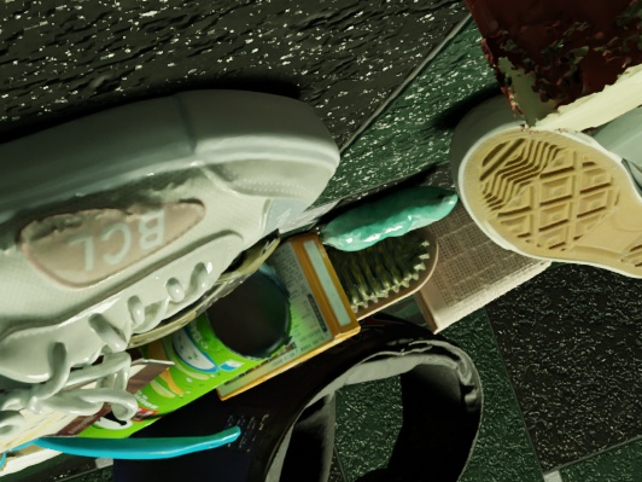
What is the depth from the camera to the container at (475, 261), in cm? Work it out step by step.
Edge pixels: (431, 329), (549, 261)
Actual span parallel to the image plane ≈ 11.3 cm
Apparent span = √((549 - 431)² + (329 - 261)²) = 136 px
Focal length ≈ 1110 px
Distance from the camera = focal length × actual span / apparent span = 1110 × 11.3 / 136 = 92.2 cm
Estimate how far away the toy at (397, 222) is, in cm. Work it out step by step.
Edge pixels: (322, 241), (456, 193)
Actual span parallel to the image plane ≈ 9.4 cm
Apparent span = √((456 - 322)² + (241 - 193)²) = 142 px
Distance from the camera = focal length × actual span / apparent span = 1110 × 9.4 / 142 = 73.5 cm
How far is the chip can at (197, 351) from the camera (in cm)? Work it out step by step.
Edge pixels: (79, 436), (286, 289)
Actual span parallel to the image plane ≈ 18.0 cm
Apparent span = √((286 - 79)² + (436 - 289)²) = 254 px
Distance from the camera = focal length × actual span / apparent span = 1110 × 18.0 / 254 = 78.7 cm
